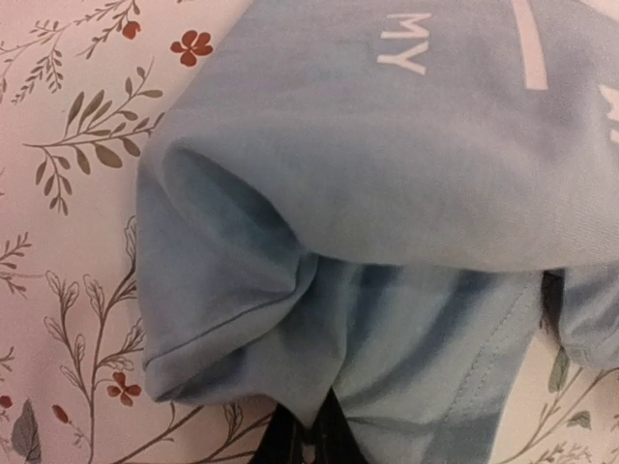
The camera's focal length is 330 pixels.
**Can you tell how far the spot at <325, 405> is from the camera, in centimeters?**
7.7 cm.

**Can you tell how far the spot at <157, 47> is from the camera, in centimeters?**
10.3 cm.

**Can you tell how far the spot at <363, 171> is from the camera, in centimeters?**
6.1 cm.

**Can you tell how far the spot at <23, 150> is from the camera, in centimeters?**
9.3 cm.

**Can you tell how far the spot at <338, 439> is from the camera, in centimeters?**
6.3 cm.

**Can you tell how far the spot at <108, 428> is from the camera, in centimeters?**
8.5 cm.

